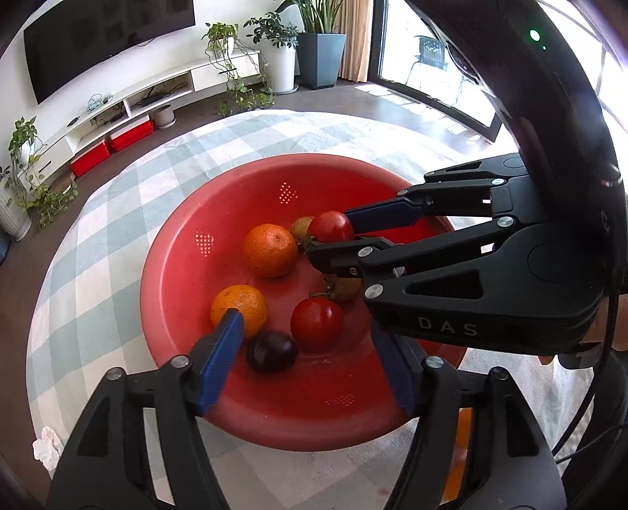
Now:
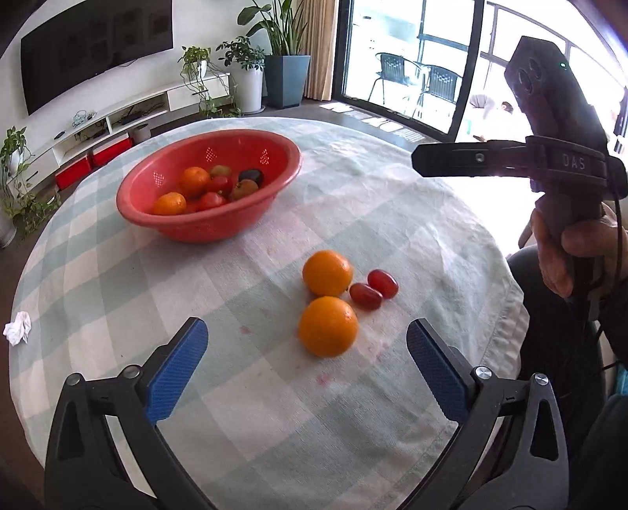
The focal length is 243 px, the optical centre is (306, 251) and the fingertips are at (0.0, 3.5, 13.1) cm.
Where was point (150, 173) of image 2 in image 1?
[191, 237]
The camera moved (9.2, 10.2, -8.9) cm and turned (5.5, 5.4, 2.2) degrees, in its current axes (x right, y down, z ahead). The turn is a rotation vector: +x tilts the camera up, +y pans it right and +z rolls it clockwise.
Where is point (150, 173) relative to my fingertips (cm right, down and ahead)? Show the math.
In image 1: (191, 237)
Lens distortion: too large to triangulate
Estimated depth ≈ 23.4 cm
Right of the camera ≈ -18.5 cm
Down from the camera ≈ -9.2 cm
Offset = (right, down, depth) − fingertips = (-18.5, -9.2, 23.4) − (0.0, 3.5, 13.1) = (-18.5, -12.7, 10.3) cm
If I closed now, would that point be between the fingertips? no
